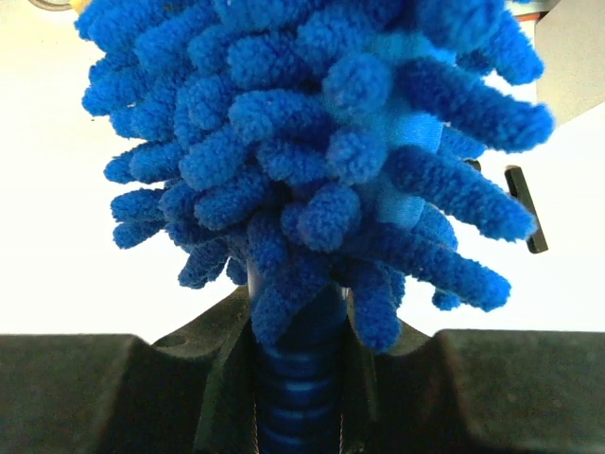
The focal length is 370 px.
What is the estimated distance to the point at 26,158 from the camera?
0.398 m

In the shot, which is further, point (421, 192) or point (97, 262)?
point (97, 262)

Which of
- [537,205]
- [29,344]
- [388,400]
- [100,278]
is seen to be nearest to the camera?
[29,344]

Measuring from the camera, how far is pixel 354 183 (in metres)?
0.066

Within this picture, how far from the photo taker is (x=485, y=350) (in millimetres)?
35

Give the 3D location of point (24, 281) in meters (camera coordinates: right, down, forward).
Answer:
(-0.288, 0.057, 0.380)

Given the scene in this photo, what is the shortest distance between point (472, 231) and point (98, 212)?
410 millimetres

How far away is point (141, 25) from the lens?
0.233 ft

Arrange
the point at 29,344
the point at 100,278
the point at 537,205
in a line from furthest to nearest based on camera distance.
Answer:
1. the point at 537,205
2. the point at 100,278
3. the point at 29,344

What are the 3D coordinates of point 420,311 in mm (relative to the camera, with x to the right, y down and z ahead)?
(126, 91, 399)

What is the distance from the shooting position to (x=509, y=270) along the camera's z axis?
0.412 metres

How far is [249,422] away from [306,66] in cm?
8.2

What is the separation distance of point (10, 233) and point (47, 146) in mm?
100

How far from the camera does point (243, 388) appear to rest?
0.271 feet

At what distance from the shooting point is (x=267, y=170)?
0.066 meters

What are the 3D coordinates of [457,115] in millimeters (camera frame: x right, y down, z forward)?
(24, -17, 58)

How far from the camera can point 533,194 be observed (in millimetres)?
427

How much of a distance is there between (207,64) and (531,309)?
1.483 feet

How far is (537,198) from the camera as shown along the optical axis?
16.81 inches

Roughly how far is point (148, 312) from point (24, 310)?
0.412 ft

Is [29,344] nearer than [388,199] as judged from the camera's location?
Yes

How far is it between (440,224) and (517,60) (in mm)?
35

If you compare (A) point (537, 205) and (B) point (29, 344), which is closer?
(B) point (29, 344)
